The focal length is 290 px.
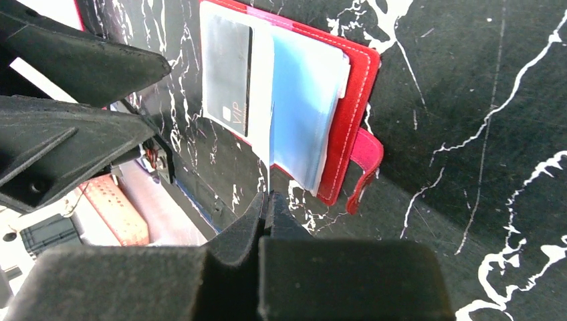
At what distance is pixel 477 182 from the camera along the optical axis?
0.127 m

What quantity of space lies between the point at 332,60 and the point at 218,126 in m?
0.158

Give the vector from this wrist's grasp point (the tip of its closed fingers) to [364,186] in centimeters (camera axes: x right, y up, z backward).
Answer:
(5.6, 0.4, -2.5)

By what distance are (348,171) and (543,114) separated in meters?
0.096

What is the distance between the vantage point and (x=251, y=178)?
0.894 ft

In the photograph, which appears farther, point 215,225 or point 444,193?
point 215,225

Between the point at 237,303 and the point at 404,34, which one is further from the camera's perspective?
the point at 404,34

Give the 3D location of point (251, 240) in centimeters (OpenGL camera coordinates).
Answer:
(-0.9, -2.2, -8.1)

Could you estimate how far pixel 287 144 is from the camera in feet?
0.663

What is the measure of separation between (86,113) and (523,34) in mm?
182

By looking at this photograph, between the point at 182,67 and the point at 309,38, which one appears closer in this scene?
the point at 309,38

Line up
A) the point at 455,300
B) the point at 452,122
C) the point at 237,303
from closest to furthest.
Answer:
the point at 237,303 < the point at 452,122 < the point at 455,300

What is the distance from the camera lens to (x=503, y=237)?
12.7cm

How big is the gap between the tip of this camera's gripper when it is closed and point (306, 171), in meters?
0.056

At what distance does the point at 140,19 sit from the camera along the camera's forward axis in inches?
12.79

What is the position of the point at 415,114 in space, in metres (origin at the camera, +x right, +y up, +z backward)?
(0.062, 0.023, -0.136)

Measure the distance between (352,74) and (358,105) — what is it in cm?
1.7

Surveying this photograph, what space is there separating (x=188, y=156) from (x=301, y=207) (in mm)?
196

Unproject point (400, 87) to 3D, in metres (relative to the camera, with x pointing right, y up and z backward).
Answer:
(0.055, 0.036, -0.137)

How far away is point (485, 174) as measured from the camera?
0.123 m

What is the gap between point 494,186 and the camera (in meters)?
0.123

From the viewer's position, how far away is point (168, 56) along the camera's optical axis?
0.306 meters

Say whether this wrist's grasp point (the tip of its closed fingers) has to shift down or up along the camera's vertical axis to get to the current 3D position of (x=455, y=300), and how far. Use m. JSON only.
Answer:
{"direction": "down", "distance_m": 0.058}

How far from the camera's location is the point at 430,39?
0.120 m

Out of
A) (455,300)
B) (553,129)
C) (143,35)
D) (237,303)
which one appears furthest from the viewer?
(143,35)

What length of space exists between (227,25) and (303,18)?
0.064 metres

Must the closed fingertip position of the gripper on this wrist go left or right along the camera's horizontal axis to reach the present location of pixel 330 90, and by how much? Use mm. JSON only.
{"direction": "right", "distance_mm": 34}
